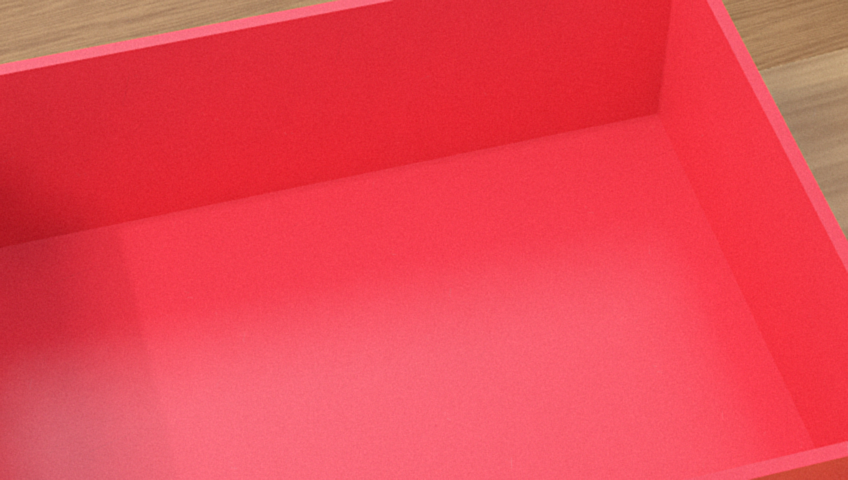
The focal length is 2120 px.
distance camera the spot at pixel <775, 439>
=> It's 646 mm away.
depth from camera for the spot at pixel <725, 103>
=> Depth: 660 mm.
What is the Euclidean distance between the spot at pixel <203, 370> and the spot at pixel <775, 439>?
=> Close to 178 mm.
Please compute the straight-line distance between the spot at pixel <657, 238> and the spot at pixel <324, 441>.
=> Straight line: 134 mm.
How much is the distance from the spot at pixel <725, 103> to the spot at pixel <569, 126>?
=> Close to 79 mm.
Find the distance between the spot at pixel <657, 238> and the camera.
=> 697 mm or so.
